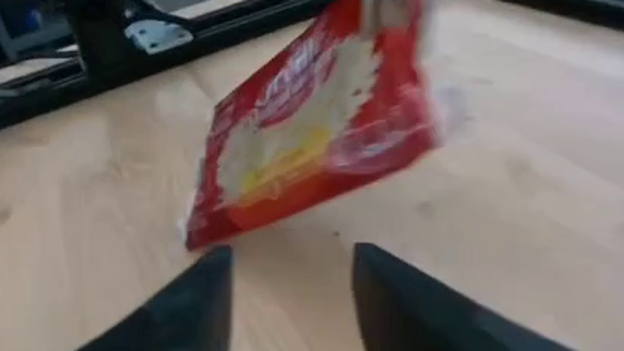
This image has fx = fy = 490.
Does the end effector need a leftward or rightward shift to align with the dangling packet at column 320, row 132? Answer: Right.
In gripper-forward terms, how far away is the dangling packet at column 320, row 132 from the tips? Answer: About 9.1 cm.
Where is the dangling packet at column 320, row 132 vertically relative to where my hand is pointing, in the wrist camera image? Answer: Up: 0.5 cm.
